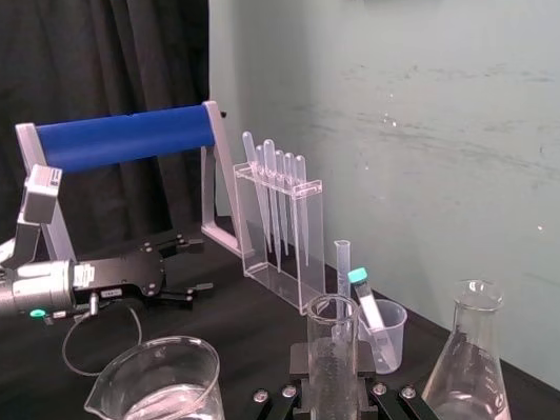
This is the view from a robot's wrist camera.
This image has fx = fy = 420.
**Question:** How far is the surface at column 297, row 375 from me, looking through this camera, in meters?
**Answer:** 0.151 meters

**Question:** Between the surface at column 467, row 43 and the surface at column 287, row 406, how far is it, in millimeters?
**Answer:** 696 millimeters

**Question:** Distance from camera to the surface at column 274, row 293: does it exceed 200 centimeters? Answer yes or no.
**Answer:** no

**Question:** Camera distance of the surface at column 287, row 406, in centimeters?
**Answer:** 14.2 centimeters

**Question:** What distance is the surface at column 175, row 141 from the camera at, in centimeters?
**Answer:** 68.0 centimeters

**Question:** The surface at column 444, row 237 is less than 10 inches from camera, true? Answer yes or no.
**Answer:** no

